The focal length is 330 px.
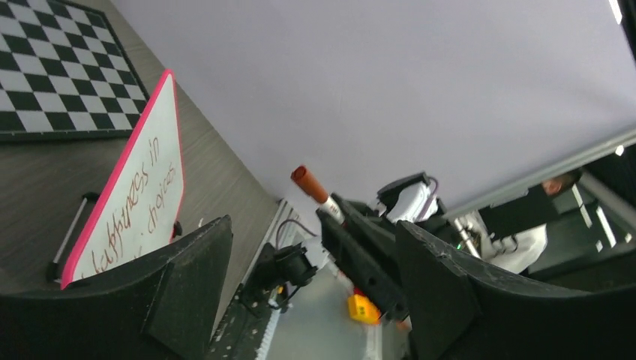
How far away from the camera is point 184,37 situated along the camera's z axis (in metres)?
0.827

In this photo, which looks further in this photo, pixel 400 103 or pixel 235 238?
pixel 400 103

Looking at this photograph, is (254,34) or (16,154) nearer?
(16,154)

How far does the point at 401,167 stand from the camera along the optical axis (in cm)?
91.1

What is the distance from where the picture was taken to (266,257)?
821 millimetres

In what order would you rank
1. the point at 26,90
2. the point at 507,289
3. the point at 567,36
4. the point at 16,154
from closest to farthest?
the point at 507,289 < the point at 16,154 < the point at 26,90 < the point at 567,36

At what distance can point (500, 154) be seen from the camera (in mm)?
856

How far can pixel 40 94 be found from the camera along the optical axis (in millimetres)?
515

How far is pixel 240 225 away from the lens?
2.644 ft

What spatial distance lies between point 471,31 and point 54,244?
2.905 feet

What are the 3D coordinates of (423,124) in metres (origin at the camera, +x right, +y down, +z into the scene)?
(0.276, -0.150, 0.847)

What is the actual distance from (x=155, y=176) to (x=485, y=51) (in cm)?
74.5

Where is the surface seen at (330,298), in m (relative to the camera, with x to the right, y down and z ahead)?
(0.038, 0.353, 0.986)

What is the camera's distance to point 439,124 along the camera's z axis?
840mm

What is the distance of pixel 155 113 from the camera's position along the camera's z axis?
0.417 m

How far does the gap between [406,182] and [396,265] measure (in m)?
0.377

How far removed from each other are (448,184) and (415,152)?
0.451 ft
